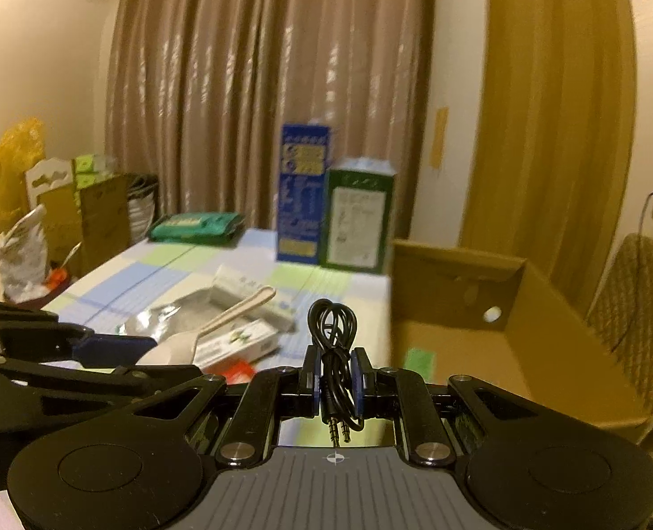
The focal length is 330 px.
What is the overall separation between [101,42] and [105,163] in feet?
3.155

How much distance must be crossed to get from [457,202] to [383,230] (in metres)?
0.322

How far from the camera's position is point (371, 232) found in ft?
1.995

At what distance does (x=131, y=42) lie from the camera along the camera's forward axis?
134.4cm

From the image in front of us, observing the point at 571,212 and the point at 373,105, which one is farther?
the point at 373,105

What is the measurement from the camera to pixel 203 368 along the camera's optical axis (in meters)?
0.332

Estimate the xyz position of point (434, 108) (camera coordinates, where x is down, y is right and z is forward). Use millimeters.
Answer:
(-614, 417, 1145)

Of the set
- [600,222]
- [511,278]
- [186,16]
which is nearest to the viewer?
[511,278]

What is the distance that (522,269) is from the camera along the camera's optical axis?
1.386 ft

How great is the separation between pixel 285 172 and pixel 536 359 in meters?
0.509

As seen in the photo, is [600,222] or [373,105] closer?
[600,222]

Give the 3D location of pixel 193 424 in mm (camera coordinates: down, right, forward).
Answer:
(35, -29, 63)

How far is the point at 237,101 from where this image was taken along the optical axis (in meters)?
1.422

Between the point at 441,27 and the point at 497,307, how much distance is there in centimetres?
121.5

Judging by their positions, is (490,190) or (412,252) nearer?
(412,252)

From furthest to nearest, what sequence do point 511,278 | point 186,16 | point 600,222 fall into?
point 186,16, point 600,222, point 511,278

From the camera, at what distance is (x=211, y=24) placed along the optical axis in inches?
50.41

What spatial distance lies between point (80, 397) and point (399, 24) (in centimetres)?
165.6

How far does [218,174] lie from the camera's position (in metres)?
1.573

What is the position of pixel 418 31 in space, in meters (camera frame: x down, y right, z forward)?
(-1.071, 0.412, 1.204)

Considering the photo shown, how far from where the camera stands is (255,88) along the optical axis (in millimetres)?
1379

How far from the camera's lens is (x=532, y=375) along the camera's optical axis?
0.347 metres

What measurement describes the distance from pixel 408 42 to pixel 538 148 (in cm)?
93.6
